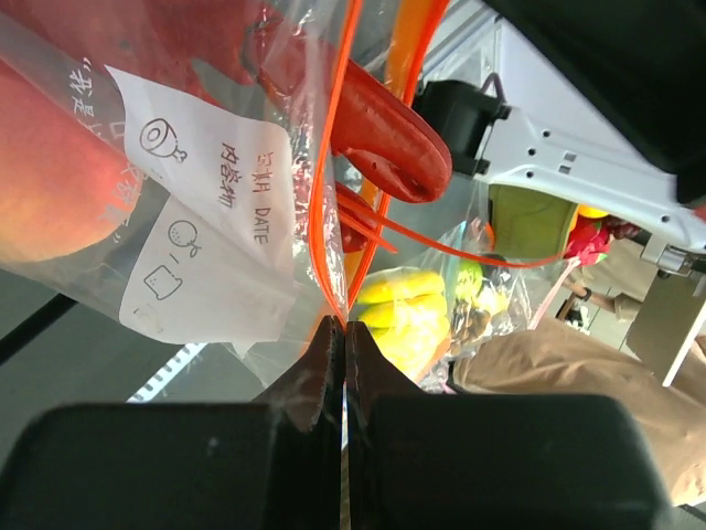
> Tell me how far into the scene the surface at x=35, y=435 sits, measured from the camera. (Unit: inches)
Roughly 1.3 inches from the viewpoint.
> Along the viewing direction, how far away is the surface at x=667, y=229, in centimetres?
Depth: 34.1 centimetres.
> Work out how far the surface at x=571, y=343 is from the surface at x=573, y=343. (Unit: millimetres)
About 3 millimetres.
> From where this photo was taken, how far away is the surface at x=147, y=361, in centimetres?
Roughly 37.2 centimetres from the viewpoint.
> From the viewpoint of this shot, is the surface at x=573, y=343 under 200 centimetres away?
yep
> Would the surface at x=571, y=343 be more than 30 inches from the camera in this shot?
yep
